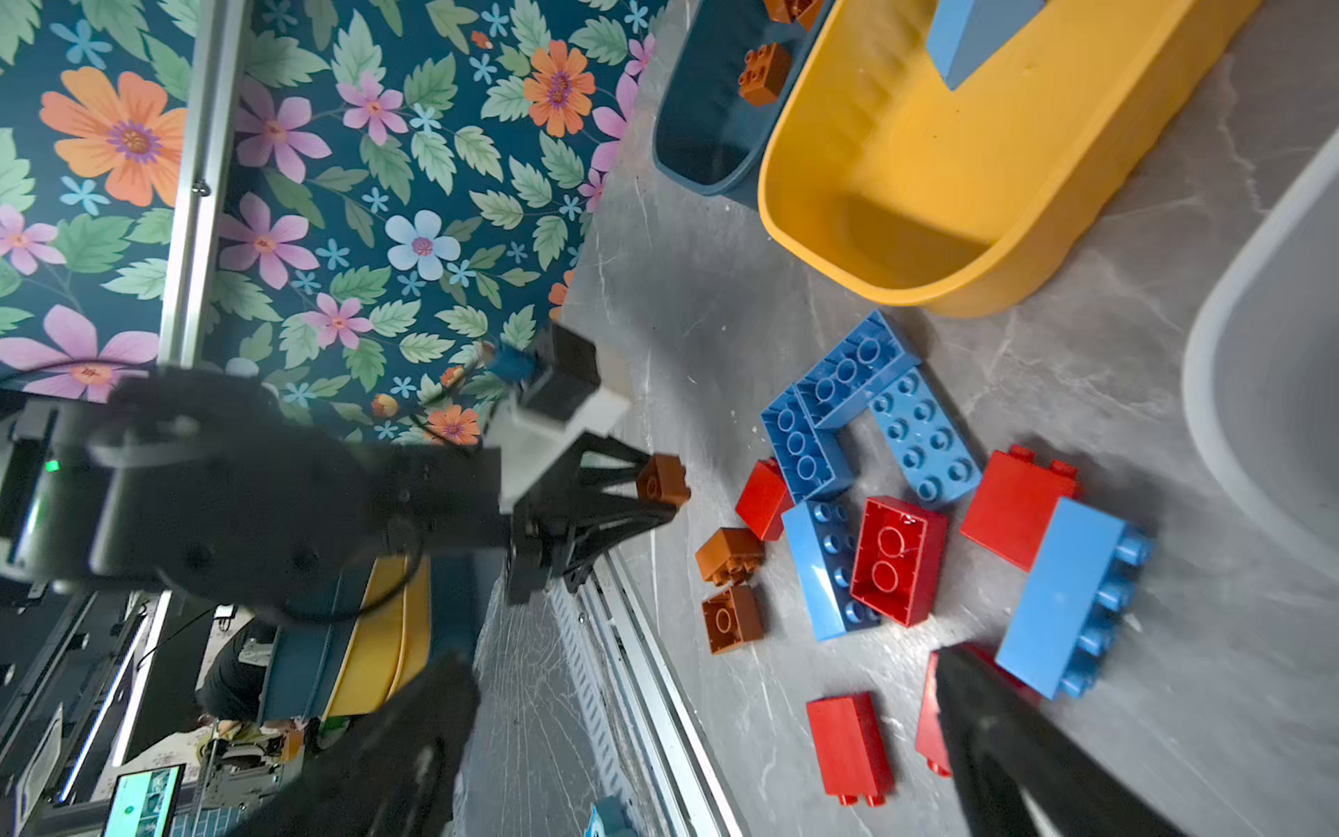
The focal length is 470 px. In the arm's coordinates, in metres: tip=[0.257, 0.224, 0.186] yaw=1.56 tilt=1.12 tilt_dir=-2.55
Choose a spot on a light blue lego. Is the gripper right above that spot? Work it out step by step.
Light blue lego: at (1081, 588)
Spot straight below the gripper: (1006, 640)
Offset right in the picture ≈ 0.037 m
Offset up in the picture ≈ 0.018 m
Picture right, in the arm's axes = (cos(yaw), sin(yaw)) = (cos(1.56), sin(1.56)) = (0.011, 1.000)
Picture up, in the arm's axes = (-sin(yaw), cos(yaw)) = (-1.000, 0.011)
Move = offset right * picture right + offset up * picture up = 0.037 * (0.011, 1.000) + 0.018 * (-1.000, 0.011) = (-0.018, 0.037) m
Goal = tip + move = (0.257, 0.224) + (-0.018, 0.037) = (0.239, 0.261) m
Distance to move = sqrt((-0.018)^2 + 0.037^2) = 0.041 m
Lined up (within 0.02 m)? 0.041 >= 0.02, so no
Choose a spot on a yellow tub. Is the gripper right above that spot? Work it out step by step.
Yellow tub: at (932, 193)
Spot straight below the gripper: (1006, 640)
Offset right in the picture ≈ 0.013 m (measured parallel to the ground, though from here the point appears left of the landing spot)
Offset up in the picture ≈ 0.210 m
Picture right, in the arm's axes = (cos(yaw), sin(yaw)) = (cos(1.56), sin(1.56)) = (0.011, 1.000)
Picture up, in the arm's axes = (-sin(yaw), cos(yaw)) = (-1.000, 0.011)
Move = offset right * picture right + offset up * picture up = 0.013 * (0.011, 1.000) + 0.210 * (-1.000, 0.011) = (-0.210, 0.015) m
Goal = tip + move = (0.257, 0.224) + (-0.210, 0.015) = (0.047, 0.239) m
Distance to move = sqrt((-0.210)^2 + 0.015^2) = 0.211 m
Lined up (within 0.02 m)? 0.211 >= 0.02, so no
